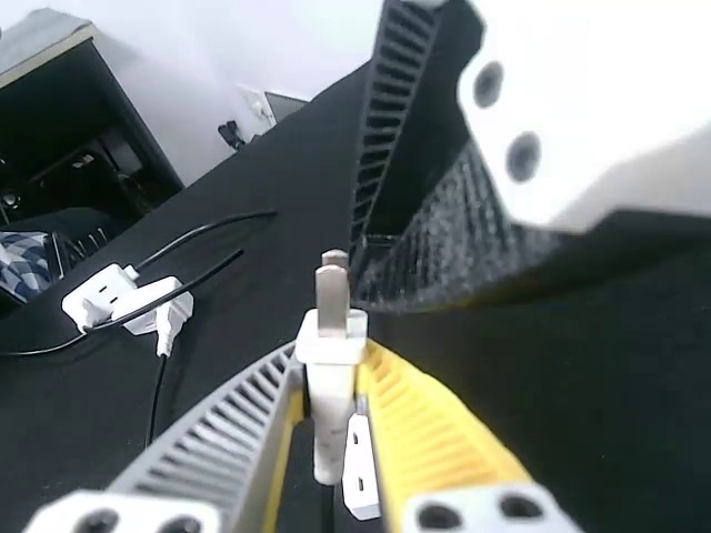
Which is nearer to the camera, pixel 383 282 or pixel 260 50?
pixel 383 282

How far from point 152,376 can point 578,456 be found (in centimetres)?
25.9

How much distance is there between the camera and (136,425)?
12.47 inches

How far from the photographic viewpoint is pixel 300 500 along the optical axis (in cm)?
25.4

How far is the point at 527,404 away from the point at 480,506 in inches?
7.76

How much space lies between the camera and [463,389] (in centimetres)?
26.9

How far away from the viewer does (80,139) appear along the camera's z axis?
130.4cm

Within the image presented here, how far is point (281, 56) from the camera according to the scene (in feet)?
3.65

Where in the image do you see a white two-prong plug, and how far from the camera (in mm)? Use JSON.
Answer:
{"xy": [331, 333], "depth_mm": 114}

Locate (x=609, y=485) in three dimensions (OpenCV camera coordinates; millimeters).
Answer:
(114, 97, 217)

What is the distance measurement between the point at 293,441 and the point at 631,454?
16.3 cm

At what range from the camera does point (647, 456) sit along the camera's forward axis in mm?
220

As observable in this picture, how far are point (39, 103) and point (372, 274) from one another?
53.87 inches

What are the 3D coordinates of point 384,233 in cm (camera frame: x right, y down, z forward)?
(0.9, -0.6, 10.8)

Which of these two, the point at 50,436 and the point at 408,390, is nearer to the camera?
the point at 408,390

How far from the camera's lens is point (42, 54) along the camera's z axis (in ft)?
3.63

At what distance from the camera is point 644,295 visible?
27.3cm

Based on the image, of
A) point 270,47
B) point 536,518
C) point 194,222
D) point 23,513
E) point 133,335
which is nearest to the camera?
point 536,518

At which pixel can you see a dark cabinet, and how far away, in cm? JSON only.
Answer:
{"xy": [68, 123], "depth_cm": 126.7}
